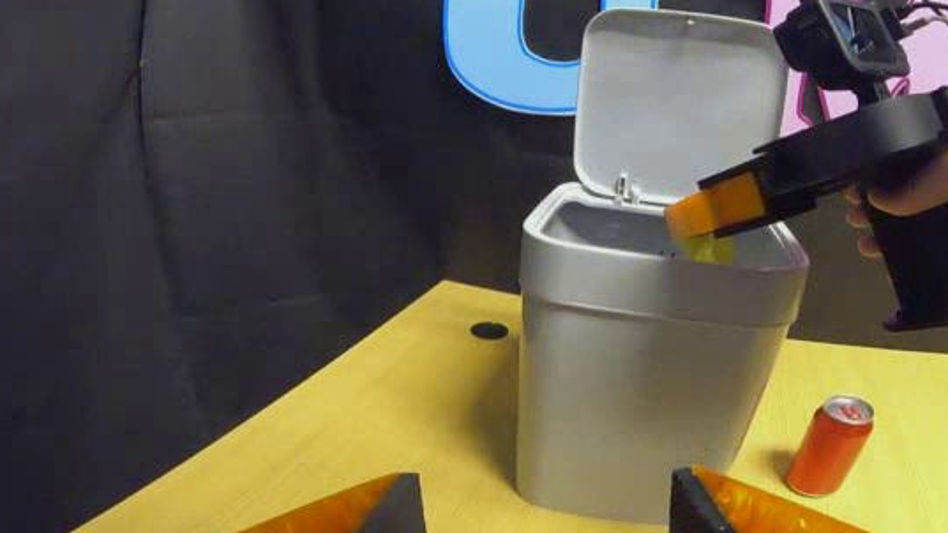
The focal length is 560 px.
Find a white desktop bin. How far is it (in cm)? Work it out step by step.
Position in the image: (655, 323)
Edges: (523, 251), (803, 283)
Apparent span = √((803 − 523)² + (283 − 251)²) = 282 px
Actual span ≈ 19.3 cm
Distance from the camera = focal length × actual span ÷ apparent span = 560 × 19.3 ÷ 282 = 38.3 cm
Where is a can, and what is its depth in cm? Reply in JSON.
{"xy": [835, 438], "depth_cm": 44.5}
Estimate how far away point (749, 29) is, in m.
0.473
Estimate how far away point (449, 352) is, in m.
0.733
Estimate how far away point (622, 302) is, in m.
0.370
